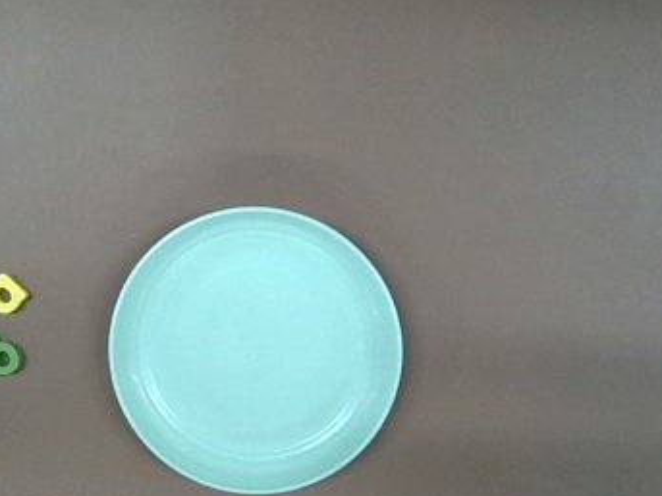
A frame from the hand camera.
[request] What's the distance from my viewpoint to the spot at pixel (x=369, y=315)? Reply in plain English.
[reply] Roughly 513mm.
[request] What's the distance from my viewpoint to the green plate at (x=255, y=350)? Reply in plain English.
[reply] Roughly 519mm.
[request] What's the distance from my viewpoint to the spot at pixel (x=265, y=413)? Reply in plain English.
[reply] Roughly 523mm.
